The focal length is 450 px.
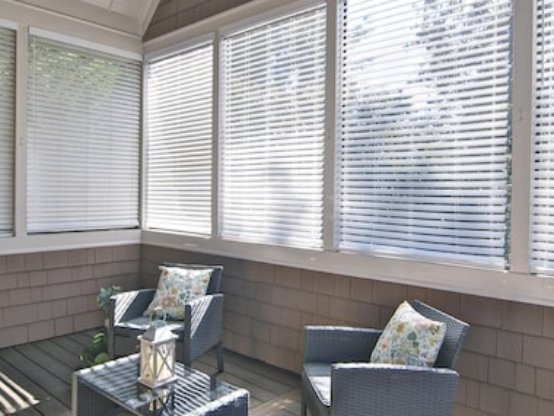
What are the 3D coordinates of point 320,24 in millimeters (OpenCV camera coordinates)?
(329, -1404, 3373)

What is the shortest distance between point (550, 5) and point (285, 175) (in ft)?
6.73

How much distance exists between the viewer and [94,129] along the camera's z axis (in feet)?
15.3

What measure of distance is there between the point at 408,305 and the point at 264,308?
1546 millimetres

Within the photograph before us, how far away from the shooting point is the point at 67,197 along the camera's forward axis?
4488mm

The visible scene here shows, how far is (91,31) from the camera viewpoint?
453 cm

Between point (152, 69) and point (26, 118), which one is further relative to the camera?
point (152, 69)

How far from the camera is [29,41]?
13.6 ft

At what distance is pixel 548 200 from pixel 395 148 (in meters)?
0.95

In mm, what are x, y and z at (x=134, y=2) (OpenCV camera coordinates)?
(-1528, -2213, 4741)

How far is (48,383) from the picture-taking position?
11.1 feet

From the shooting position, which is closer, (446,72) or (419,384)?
(419,384)

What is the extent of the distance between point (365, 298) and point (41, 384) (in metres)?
2.48

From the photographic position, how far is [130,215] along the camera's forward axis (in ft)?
16.4

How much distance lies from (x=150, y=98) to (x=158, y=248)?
167 centimetres

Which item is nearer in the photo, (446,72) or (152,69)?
(446,72)

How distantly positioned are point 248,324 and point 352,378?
2037 millimetres

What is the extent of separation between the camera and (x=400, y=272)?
291 cm

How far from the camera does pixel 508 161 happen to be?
8.28 feet

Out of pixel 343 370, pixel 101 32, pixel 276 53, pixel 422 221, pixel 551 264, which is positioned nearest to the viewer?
pixel 343 370

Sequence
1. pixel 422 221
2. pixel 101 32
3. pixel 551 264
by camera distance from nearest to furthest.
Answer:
pixel 551 264, pixel 422 221, pixel 101 32

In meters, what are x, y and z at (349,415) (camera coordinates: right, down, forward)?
(0.33, 0.94, 2.04)

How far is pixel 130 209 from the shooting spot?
5008 millimetres
